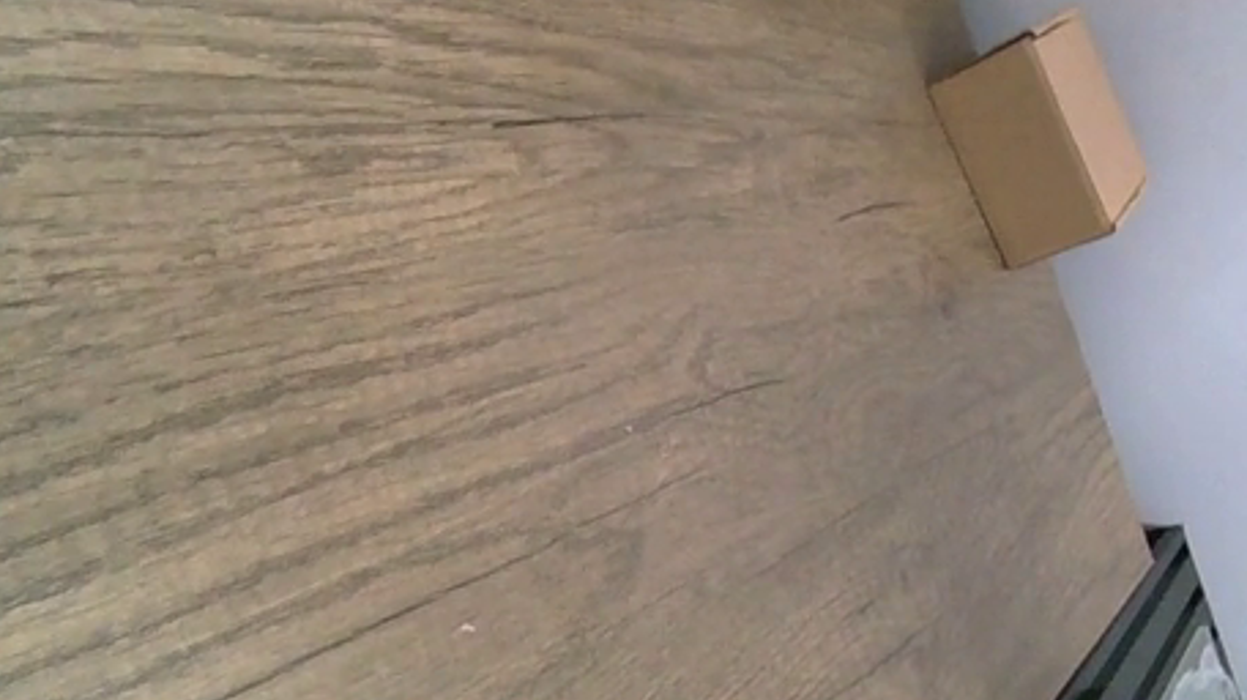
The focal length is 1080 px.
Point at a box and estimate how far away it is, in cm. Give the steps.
Position in the image: (1032, 116)
Edges: (1002, 47), (1088, 239)
Span in pixels = √((1088 − 1002)² + (239 − 47)²) = 210 px
Physical span ≈ 11.0 cm
Distance from the camera = focal length × physical span / span in pixels = 1080 × 11.0 / 210 = 56.6 cm
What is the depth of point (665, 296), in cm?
36.8
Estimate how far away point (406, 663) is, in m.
0.260
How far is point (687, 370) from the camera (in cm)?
36.8
